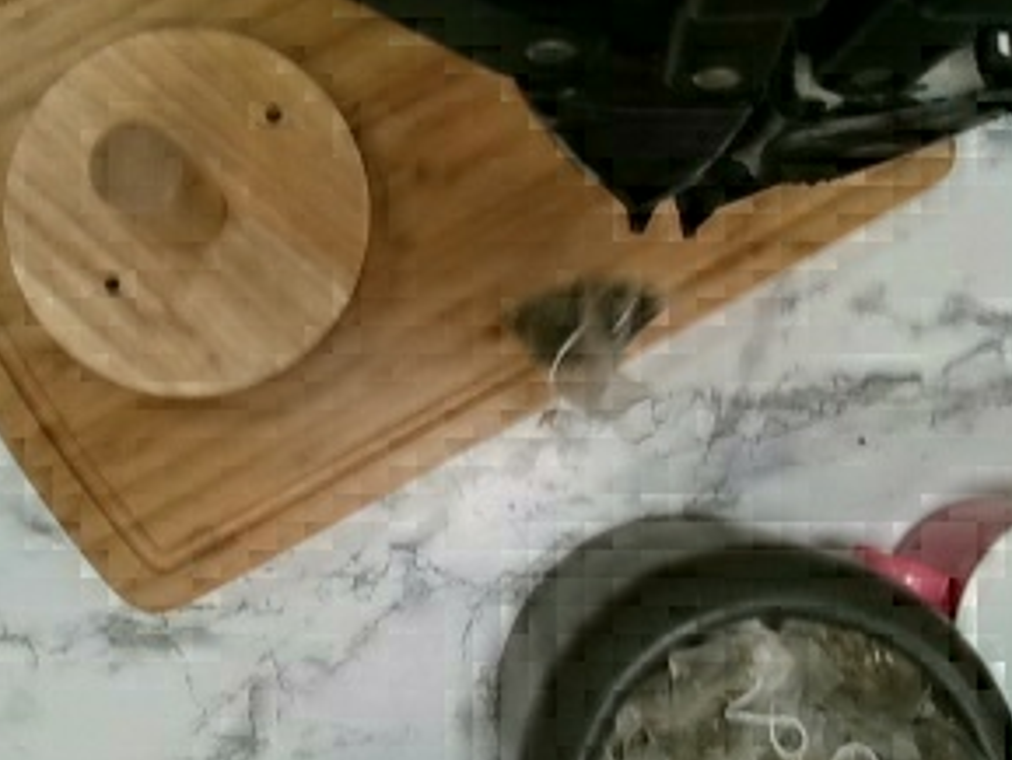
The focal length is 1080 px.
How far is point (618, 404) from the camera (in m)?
0.469
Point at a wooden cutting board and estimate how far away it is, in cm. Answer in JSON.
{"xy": [187, 488], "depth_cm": 44.6}
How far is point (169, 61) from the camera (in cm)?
42.8
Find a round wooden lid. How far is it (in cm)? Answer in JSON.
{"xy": [187, 197], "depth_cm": 37.3}
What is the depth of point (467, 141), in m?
0.455
